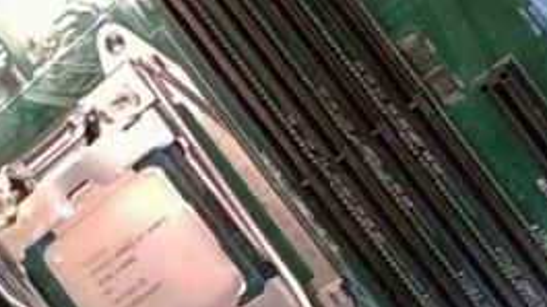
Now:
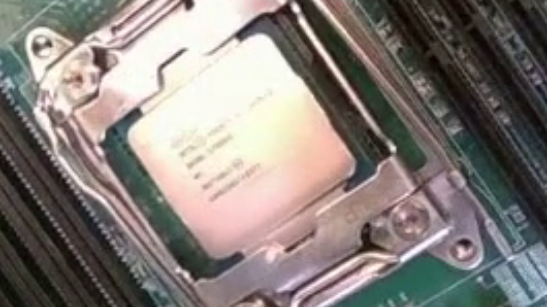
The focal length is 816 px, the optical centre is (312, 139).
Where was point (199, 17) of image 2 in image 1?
[99, 151]
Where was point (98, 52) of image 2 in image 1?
[13, 181]
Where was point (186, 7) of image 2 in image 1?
[87, 141]
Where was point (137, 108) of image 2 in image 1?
[51, 231]
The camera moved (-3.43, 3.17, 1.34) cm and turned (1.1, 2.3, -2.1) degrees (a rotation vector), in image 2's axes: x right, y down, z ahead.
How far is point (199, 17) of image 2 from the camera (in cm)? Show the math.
Match in image 1: (99, 151)
Lens distortion: small
Corrected for the turn = (99, 151) rotated by (-1.1, -2.3, 2.1) degrees = (63, 158)
Parallax in y = 158 - 17 = 141 px
Pixels from centre = 158 - 139 = 19 px
Depth = (focal length * move down - pixels from centre * move ahead) / parallax = (816 * 3.17 - 19 * 1.34) / 141 = (2586.72 - 25.46) / 141 = 2561.26 / 141 = 18.2 cm
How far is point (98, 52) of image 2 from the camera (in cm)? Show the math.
Match in image 1: (13, 181)
Lens distortion: small
Corrected for the turn = (13, 181) rotated by (-1.1, -2.3, 2.1) degrees = (-27, 186)
Parallax in y = 186 - 52 = 134 px
Pixels from centre = 186 - 139 = 47 px
Depth = (focal length * move down - pixels from centre * move ahead) / parallax = (816 * 3.17 - 47 * 1.34) / 134 = (2586.72 - 62.98) / 134 = 2523.74 / 134 = 18.8 cm
